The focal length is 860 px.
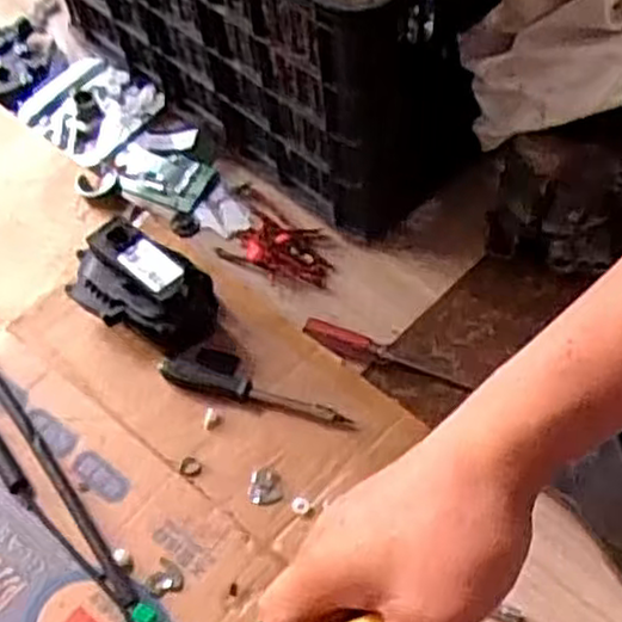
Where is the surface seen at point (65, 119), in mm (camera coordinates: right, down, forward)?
(-254, -198, 972)

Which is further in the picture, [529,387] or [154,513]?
[154,513]

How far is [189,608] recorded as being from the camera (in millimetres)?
671

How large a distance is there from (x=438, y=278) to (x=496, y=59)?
0.22m

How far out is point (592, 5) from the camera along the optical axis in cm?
68.4

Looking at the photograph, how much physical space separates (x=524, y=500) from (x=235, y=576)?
44.2 centimetres

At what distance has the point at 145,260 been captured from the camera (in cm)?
75.4

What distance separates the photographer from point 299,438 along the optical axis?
73.9cm

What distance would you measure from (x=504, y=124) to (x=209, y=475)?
0.38 m

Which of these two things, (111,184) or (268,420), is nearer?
(268,420)

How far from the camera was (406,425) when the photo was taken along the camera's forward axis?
2.465 ft

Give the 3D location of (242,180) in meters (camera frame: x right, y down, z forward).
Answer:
(-0.068, -0.133, 0.932)

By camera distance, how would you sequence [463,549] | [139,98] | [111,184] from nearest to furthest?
[463,549] < [111,184] < [139,98]

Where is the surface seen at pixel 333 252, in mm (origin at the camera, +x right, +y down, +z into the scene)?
(24, -56, 863)

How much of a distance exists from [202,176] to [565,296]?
390 mm

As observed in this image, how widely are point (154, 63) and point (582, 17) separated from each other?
1.516 ft

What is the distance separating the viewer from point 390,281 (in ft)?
2.79

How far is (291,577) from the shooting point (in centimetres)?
32.4

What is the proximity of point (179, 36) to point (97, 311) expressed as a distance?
282mm

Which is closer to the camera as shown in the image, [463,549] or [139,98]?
[463,549]

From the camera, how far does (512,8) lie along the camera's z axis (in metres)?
0.69

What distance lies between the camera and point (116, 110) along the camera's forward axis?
0.98 meters

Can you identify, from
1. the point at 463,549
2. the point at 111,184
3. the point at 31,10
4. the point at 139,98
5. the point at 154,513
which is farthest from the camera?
the point at 31,10
